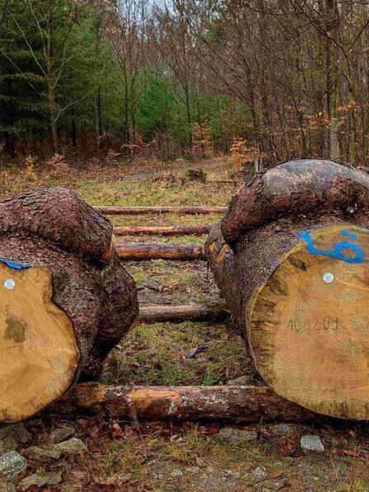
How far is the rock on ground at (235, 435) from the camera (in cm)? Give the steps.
Opposite edges: (217, 433), (257, 437)
Actual span ≈ 21.5 cm
Span in pixels = sqrt((257 - 217)^2 + (437 - 433)^2) = 40 px
Focal length ≈ 460 px
Distance = focal length * actual span / span in pixels = 460 * 21.5 / 40 = 247.2 cm
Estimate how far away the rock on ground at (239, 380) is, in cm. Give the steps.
Opposite edges: (227, 381), (255, 381)
Actual span ≈ 18.4 cm
Span in pixels = 255 - 227 = 28 px
Distance = focal length * actual span / span in pixels = 460 * 18.4 / 28 = 302.3 cm
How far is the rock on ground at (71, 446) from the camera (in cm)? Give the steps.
Opposite edges: (55, 450), (82, 440)
Actual span ≈ 14.8 cm
Span in pixels = sqrt((82 - 55)^2 + (450 - 440)^2) = 29 px
Distance = focal length * actual span / span in pixels = 460 * 14.8 / 29 = 234.8 cm
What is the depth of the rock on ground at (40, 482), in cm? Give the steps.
Opposite edges: (18, 483), (61, 475)
Actual span ≈ 20.4 cm
Span in pixels = sqrt((61 - 18)^2 + (483 - 475)^2) = 44 px
Distance = focal length * actual span / span in pixels = 460 * 20.4 / 44 = 213.3 cm
